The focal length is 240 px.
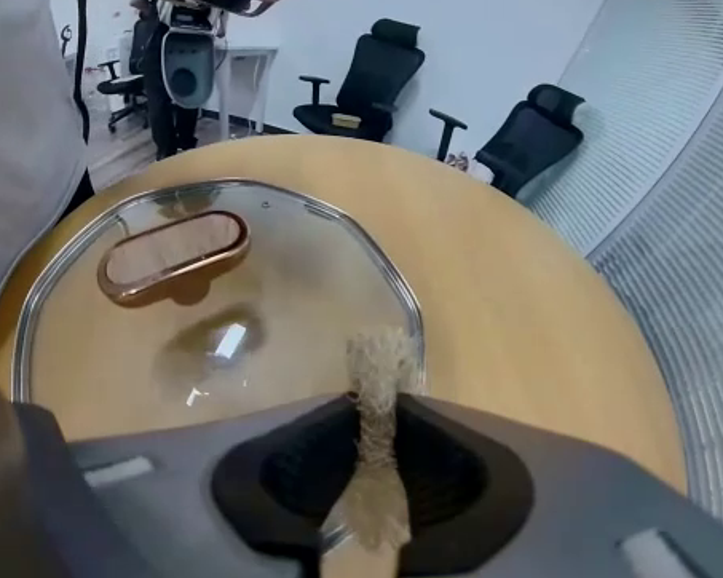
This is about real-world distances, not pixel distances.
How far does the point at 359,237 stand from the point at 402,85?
167.6cm

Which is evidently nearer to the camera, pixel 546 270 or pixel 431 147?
pixel 546 270

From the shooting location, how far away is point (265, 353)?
14.8 cm

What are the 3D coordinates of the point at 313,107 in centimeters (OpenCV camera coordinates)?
(-33.9, -120.2, 135.8)

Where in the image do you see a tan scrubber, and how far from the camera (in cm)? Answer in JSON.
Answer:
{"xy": [380, 366], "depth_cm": 10.9}

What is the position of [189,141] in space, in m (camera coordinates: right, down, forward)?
(-1.338, -1.098, 1.447)

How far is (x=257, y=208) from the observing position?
22.0 cm

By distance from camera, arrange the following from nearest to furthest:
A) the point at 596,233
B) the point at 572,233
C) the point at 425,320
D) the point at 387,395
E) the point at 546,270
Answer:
the point at 387,395 < the point at 425,320 < the point at 546,270 < the point at 596,233 < the point at 572,233

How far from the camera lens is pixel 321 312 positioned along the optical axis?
0.177 m

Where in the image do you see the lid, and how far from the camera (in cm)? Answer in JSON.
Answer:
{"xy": [237, 332], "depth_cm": 15.0}

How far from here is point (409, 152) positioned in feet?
1.464

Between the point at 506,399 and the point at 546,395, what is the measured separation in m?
0.058

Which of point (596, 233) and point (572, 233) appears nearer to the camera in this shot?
point (596, 233)

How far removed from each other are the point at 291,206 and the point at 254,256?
75 millimetres

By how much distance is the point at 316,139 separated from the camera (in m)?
0.362

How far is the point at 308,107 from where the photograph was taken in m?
1.326

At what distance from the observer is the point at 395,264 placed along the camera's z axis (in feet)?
0.704

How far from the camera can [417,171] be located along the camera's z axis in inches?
15.46

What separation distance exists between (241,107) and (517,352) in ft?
8.718
